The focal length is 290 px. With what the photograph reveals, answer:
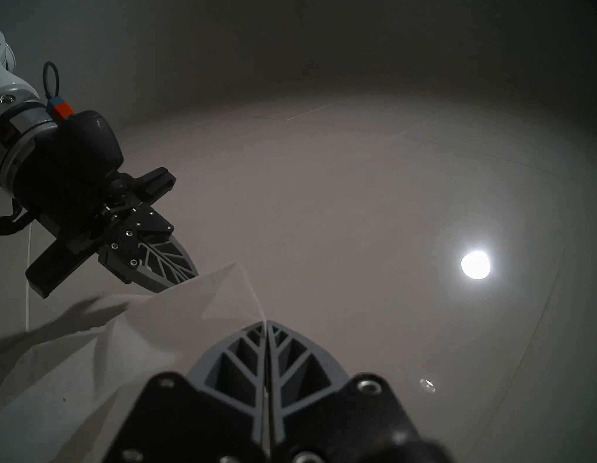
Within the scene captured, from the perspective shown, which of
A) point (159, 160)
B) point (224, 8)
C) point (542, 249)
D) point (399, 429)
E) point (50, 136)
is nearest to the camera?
point (399, 429)

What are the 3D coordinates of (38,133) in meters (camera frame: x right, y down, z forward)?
(-0.184, -0.073, 0.166)

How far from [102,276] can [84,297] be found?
0.032 meters

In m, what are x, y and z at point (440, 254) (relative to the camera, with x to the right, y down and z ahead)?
(0.126, 0.019, 0.254)

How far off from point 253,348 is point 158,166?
56.8 centimetres

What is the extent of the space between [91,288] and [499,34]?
124.4 centimetres

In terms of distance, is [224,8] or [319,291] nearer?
[319,291]

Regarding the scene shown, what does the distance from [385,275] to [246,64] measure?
1368 millimetres

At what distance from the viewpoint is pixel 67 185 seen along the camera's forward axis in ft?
0.555

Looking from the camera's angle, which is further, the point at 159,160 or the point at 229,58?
the point at 229,58

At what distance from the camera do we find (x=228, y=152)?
566mm

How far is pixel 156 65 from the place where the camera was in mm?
1070

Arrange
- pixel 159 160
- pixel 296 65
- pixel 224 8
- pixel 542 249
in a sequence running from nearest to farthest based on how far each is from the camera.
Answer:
pixel 542 249
pixel 159 160
pixel 224 8
pixel 296 65

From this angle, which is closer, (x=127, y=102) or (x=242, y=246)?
(x=242, y=246)

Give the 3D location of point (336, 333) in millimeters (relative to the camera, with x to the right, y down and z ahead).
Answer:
(28, 71, 196)

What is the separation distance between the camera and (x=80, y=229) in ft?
0.578

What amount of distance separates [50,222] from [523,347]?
13.41 inches

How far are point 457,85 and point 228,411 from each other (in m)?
1.103

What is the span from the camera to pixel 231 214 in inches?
13.89

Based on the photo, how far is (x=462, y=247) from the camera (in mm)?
258

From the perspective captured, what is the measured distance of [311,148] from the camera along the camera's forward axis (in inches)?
20.38

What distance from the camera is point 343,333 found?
0.195 meters

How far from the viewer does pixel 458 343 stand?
0.180 m
